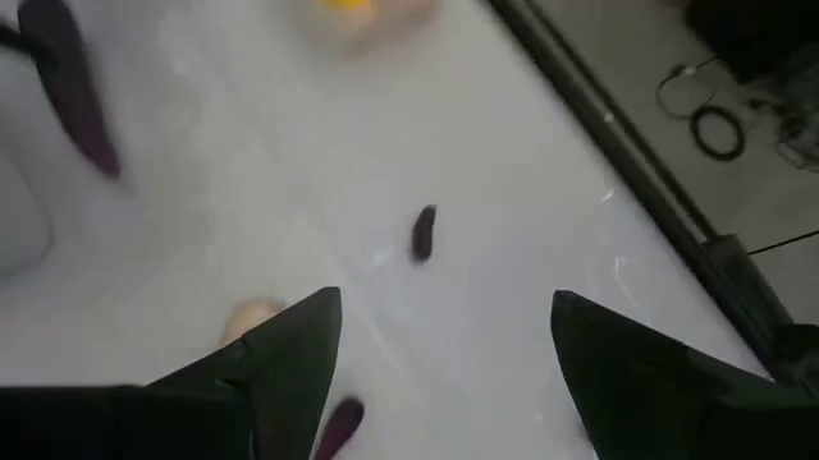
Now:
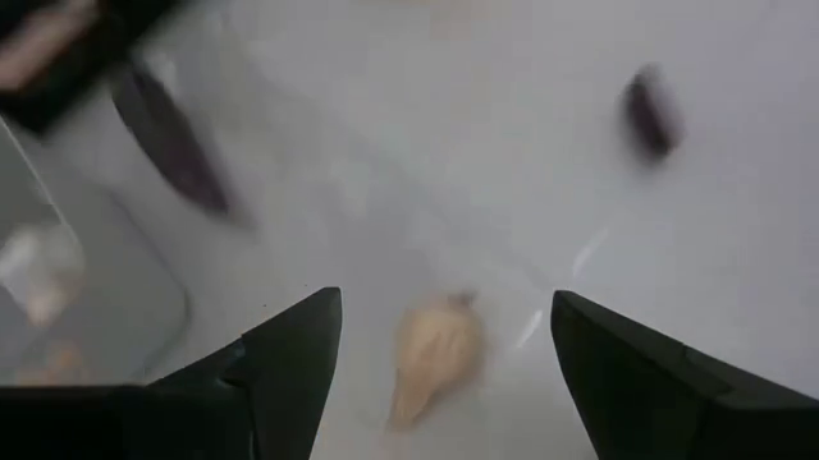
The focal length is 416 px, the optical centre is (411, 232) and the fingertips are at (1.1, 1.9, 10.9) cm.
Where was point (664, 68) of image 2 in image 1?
[441, 209]
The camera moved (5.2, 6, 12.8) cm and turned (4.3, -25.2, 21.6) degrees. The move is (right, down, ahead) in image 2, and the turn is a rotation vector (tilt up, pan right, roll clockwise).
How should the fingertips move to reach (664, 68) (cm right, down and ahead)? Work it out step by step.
Same point in image 1: (441, 209)
Lens distortion: small
Without the rotation = (441, 209) rotated by (-4.3, 25.2, -21.6) degrees = (633, 191)
Disparity in y = 191 − 68 = 123 px
Pixels from centre = 191 − 232 = -41 px
Depth = (focal length × move down − pixels from centre × move ahead) / disparity = (416 × 6 − (-41) × 12.8) / 123 = (2496 − (-524.8)) / 123 = 3020.8 / 123 = 24.6 cm
Right of the camera ≈ 15.2 cm
Down from the camera ≈ -9.8 cm
Offset = (right, down, depth) − fingertips = (15.2, -9.8, 24.6) − (1.1, 1.9, 10.9) = (14.1, -11.7, 13.7) cm
Between the fingers? no
